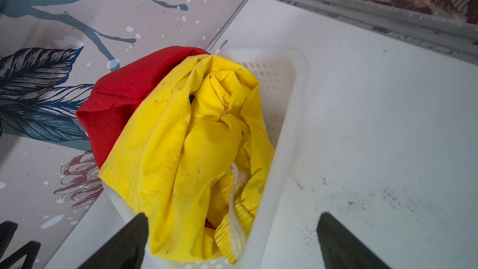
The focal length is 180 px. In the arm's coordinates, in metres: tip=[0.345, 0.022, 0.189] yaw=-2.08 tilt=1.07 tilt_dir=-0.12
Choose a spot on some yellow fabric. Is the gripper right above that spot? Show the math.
Yellow fabric: at (180, 143)
Where the gripper would land: (312, 219)
Error right in the picture: about -0.117 m
Error up in the picture: about 0.080 m
Picture right, in the arm's axes = (cos(yaw), sin(yaw)) = (cos(-2.08), sin(-2.08)) = (-0.487, -0.873)
Picture up, in the arm's axes = (-sin(yaw), cos(yaw)) = (0.873, -0.487)
Move = error right * picture right + error up * picture up = -0.117 * (-0.487, -0.873) + 0.080 * (0.873, -0.487) = (0.127, 0.063) m
Target = tip + move = (0.345, 0.022) + (0.127, 0.063) = (0.472, 0.085) m
Distance to move = sqrt(0.127^2 + 0.063^2) = 0.142 m
Lined up (within 0.02 m)? 0.142 >= 0.02, so no
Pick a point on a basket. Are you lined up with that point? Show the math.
Basket: at (278, 66)
Where the gripper would land: (312, 219)
Error right in the picture: about 0.012 m (measured in the arm's xy plane; from this camera angle, the point appears left of the landing spot)
Error up in the picture: about 0.158 m
Picture right, in the arm's axes = (cos(yaw), sin(yaw)) = (cos(-2.08), sin(-2.08)) = (-0.487, -0.873)
Picture up, in the arm's axes = (-sin(yaw), cos(yaw)) = (0.873, -0.487)
Move = error right * picture right + error up * picture up = 0.012 * (-0.487, -0.873) + 0.158 * (0.873, -0.487) = (0.132, -0.087) m
Target = tip + move = (0.345, 0.022) + (0.132, -0.087) = (0.477, -0.065) m
Distance to move = sqrt(0.132^2 + (-0.087)^2) = 0.158 m
Lined up (within 0.02 m)? 0.158 >= 0.02, so no
